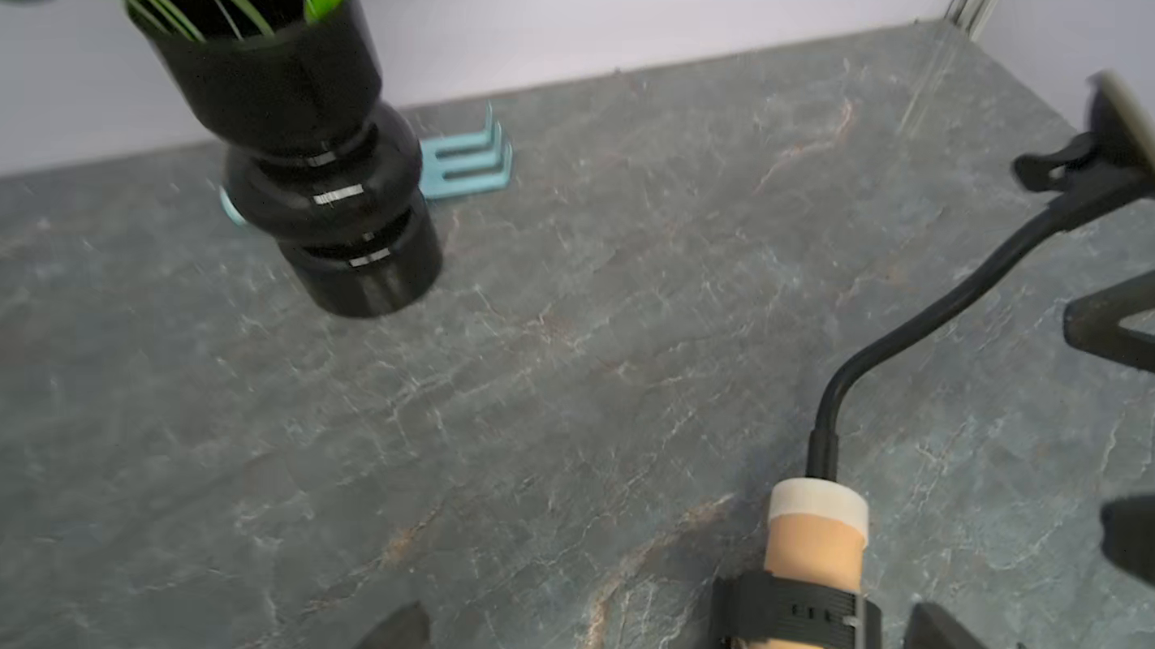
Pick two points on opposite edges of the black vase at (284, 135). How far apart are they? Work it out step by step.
Actual size ≈ 9.6 cm
Edges: (225, 167), (381, 84)
Apparent size = √((381 - 225)² + (167 - 84)²) = 177 px
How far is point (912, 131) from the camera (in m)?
0.539
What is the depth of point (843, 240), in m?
0.446
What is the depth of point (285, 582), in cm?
28.2
